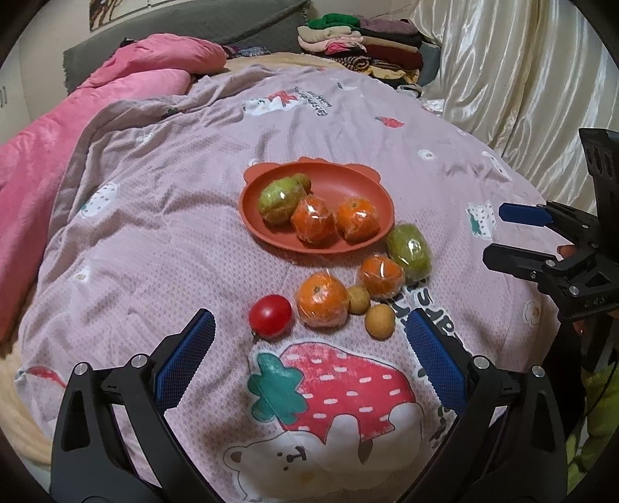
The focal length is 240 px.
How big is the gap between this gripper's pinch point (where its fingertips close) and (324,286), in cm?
3.9

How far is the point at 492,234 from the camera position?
0.235 meters

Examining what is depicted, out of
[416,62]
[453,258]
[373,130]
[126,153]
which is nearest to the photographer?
[453,258]

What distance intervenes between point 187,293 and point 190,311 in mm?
17

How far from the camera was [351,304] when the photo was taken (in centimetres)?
18.1

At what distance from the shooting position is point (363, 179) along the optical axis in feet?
0.868

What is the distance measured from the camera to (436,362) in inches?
2.96

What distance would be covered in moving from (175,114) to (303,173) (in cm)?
33.5

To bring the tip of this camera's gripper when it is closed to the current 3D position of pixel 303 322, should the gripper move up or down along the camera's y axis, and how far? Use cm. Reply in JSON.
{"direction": "down", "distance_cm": 2.2}

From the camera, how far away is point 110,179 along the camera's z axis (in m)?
0.245

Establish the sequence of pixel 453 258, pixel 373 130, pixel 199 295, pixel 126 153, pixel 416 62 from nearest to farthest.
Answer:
pixel 199 295 → pixel 453 258 → pixel 126 153 → pixel 373 130 → pixel 416 62

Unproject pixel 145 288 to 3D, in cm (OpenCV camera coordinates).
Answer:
(-13.7, 3.4, 16.3)

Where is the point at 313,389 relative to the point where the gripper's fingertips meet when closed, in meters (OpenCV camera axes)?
(0.003, 0.062, 0.013)

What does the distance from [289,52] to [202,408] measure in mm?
2078

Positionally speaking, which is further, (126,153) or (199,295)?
(126,153)

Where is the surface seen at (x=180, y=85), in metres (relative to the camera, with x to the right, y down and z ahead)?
(-0.381, -0.480, 0.506)

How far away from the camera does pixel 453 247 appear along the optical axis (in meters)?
0.223

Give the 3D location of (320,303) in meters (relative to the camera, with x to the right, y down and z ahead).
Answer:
(0.007, 0.038, 0.161)

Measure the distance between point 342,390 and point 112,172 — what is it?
1.320 feet

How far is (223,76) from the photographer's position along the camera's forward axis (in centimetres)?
70.4

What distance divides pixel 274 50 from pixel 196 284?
2.015m

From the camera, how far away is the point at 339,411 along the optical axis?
0.441 feet

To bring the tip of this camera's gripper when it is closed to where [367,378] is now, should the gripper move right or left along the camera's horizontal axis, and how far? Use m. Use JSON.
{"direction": "right", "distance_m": 0.042}

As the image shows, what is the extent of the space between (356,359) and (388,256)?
0.096m

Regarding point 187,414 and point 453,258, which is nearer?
point 187,414

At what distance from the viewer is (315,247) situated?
22.0 centimetres
